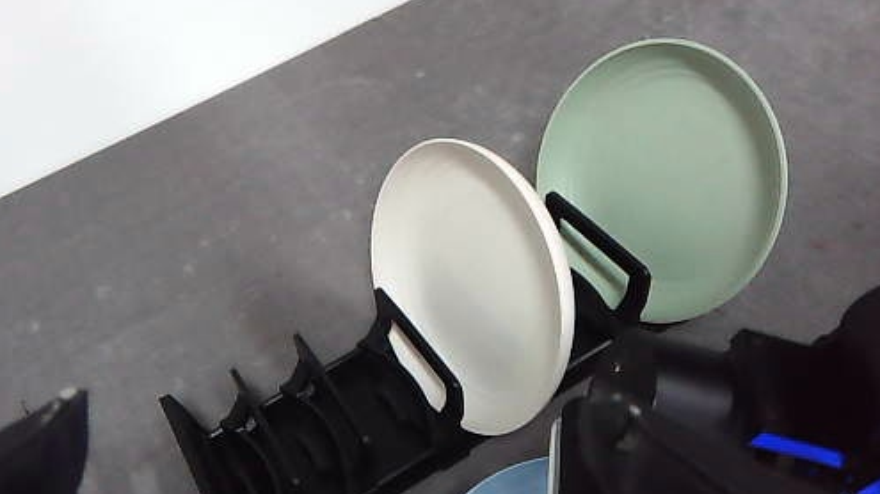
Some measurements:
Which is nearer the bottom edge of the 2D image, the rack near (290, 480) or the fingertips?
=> The rack near (290, 480).
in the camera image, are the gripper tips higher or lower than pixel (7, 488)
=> Higher.
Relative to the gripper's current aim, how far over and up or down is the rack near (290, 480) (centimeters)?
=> Left 3.3 centimeters and down 26.8 centimeters.
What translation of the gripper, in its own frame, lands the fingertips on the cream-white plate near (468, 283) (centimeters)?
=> Right 9.0 centimeters, down 14.6 centimeters and forward 40.0 centimeters.
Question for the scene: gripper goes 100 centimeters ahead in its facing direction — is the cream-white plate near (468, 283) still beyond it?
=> No.
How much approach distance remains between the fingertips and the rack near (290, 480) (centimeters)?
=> About 34.4 centimeters.
